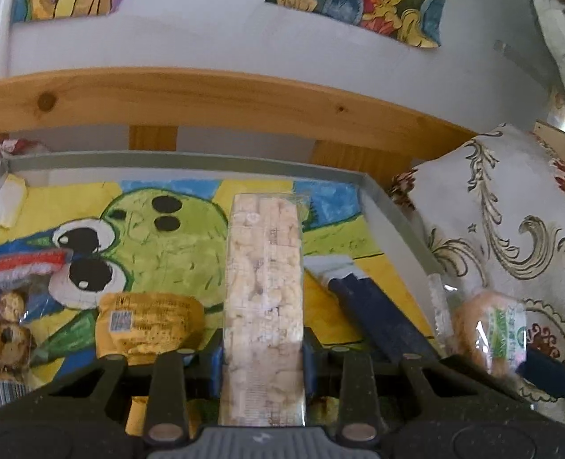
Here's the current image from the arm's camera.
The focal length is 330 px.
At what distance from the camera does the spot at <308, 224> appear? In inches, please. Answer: Looks like 11.1 in.
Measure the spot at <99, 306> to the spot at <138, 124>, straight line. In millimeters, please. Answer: 179 mm
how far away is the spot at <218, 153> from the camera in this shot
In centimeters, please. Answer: Somewhere near 30.7 cm.
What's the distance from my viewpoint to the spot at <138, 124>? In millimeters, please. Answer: Roughly 271 mm.
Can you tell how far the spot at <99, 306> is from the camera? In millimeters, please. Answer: 163 mm from the camera.
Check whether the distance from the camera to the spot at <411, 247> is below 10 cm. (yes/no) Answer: no
